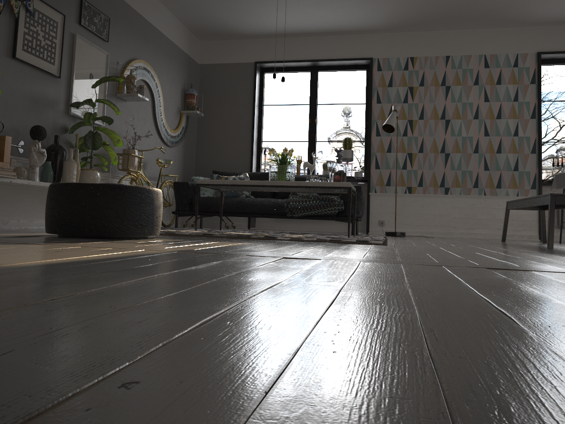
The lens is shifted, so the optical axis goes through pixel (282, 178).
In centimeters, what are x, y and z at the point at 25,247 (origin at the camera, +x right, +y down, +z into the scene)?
(-110, 29, 208)

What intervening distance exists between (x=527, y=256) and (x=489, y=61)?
495cm

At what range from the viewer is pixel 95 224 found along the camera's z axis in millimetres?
2918

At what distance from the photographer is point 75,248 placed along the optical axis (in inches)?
84.4

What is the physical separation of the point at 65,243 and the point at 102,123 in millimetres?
3084

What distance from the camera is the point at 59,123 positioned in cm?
458

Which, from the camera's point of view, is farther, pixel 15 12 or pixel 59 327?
pixel 15 12

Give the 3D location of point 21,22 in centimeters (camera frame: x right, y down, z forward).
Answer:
(-217, -130, 407)

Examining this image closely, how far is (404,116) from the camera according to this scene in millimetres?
7158

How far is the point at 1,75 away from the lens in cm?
389

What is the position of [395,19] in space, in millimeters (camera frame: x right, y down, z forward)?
(1583, -2219, 6815)

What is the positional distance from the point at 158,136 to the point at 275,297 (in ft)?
19.3

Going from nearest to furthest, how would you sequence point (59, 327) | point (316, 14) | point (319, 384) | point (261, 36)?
1. point (319, 384)
2. point (59, 327)
3. point (316, 14)
4. point (261, 36)

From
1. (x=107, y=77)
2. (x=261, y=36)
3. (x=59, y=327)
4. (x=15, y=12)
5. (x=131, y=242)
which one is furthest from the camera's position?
(x=261, y=36)

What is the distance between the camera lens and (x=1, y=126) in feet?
12.8

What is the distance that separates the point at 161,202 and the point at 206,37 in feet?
16.6

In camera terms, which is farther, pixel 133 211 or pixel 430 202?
pixel 430 202

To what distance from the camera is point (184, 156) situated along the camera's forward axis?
7.41 m

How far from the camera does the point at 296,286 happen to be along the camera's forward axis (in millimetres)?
1168

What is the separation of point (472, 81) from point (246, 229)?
152 inches

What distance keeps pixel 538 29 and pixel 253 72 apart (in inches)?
164

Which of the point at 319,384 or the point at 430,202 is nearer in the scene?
the point at 319,384

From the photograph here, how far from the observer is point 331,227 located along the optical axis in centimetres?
750
